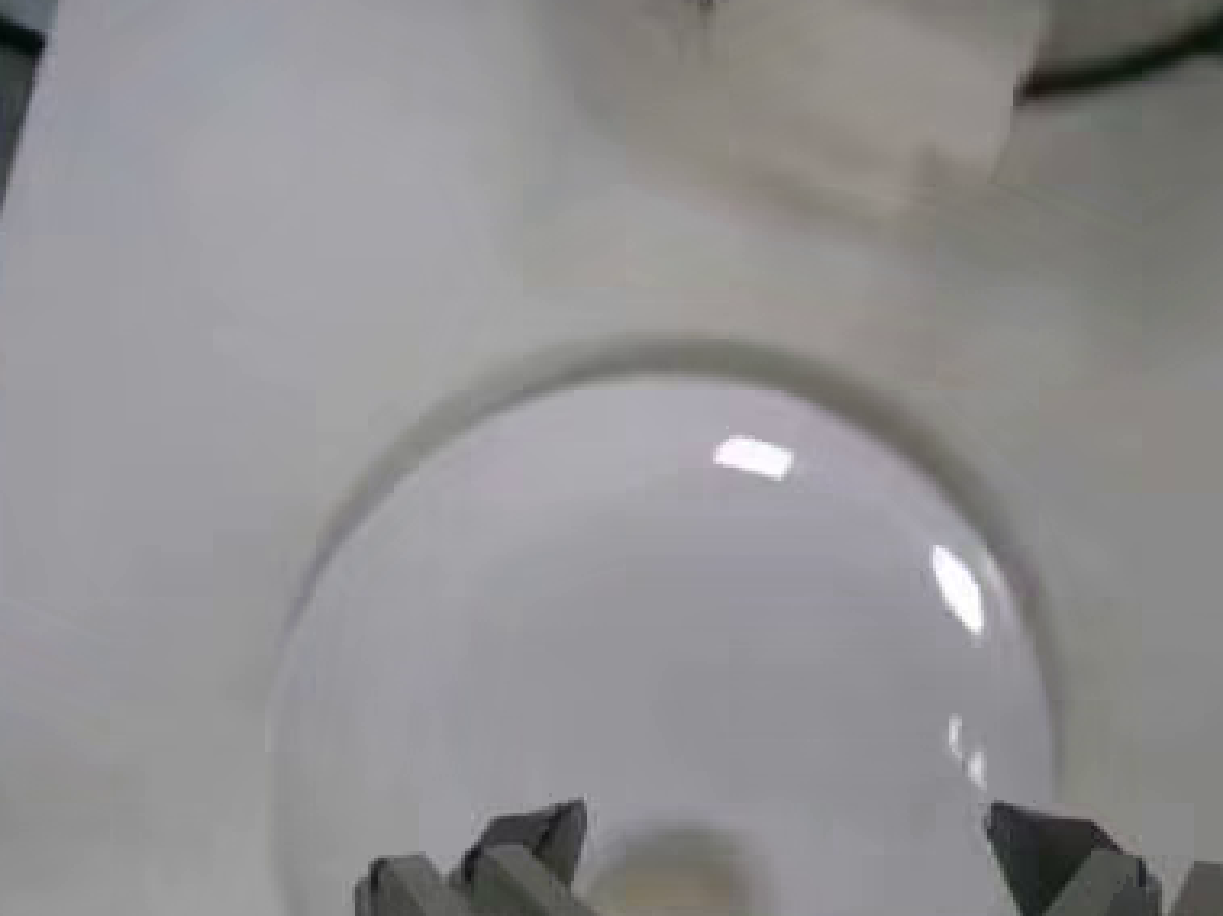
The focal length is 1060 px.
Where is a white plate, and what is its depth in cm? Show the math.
Pixel: (669, 614)
Opposite edges: (274, 714), (1024, 623)
Apparent size = sqrt((1024 - 274)**2 + (714 - 623)**2) = 756 px
Physical size ~ 30.1 cm
Distance = focal length * physical size / apparent size = 1060 * 30.1 / 756 = 42.2 cm
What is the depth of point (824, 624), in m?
0.437
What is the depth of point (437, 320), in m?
0.426
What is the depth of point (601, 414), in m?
0.420
